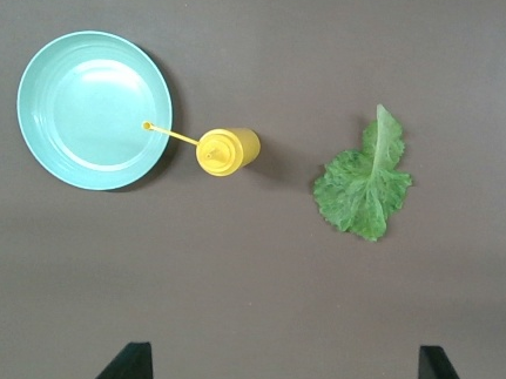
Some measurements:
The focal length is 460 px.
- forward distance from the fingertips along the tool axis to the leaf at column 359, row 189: 43.1 cm
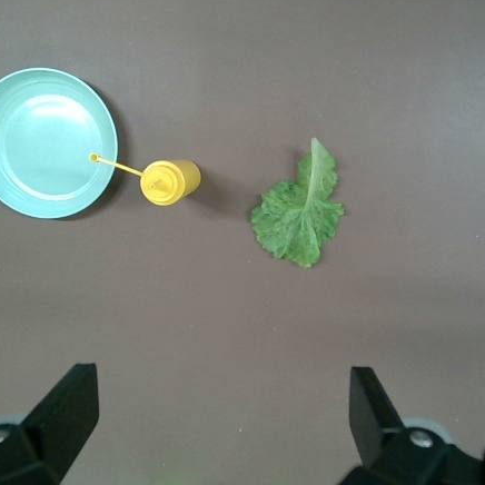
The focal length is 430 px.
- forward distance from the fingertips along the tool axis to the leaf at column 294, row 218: 43.2 cm
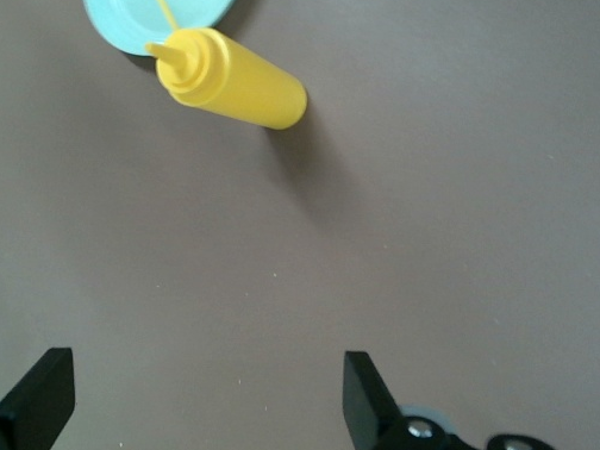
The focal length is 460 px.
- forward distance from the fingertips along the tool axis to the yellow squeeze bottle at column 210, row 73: 11.1 cm
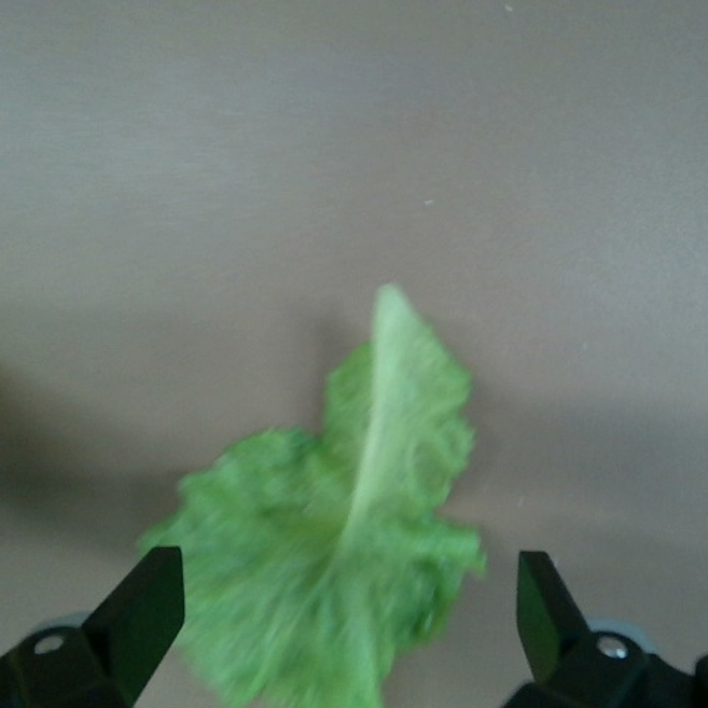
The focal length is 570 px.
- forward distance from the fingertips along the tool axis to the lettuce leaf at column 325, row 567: 4.3 cm
